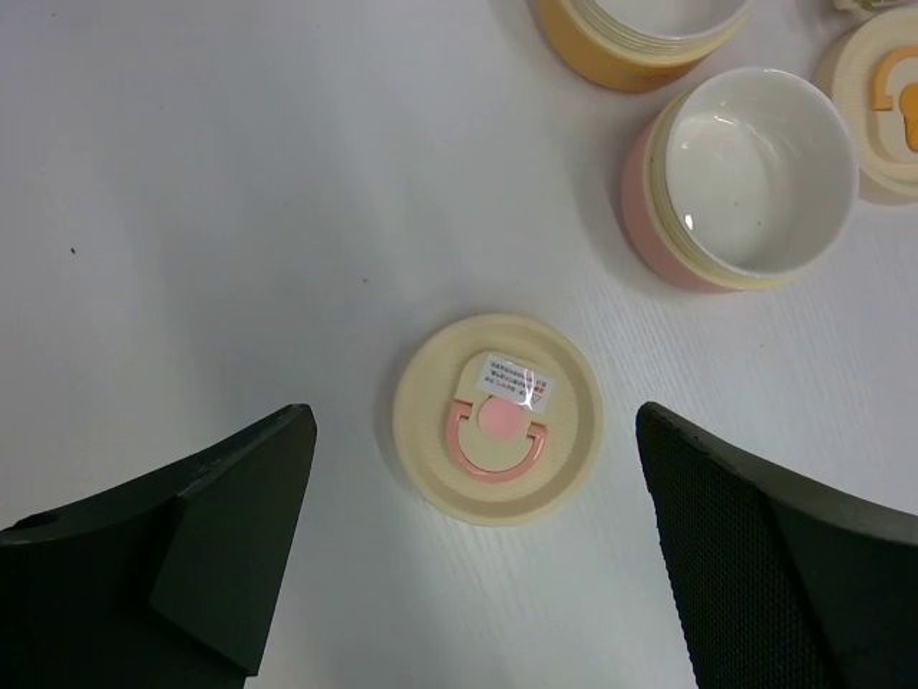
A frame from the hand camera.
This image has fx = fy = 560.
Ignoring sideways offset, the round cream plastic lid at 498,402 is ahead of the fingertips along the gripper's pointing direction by 9 cm.
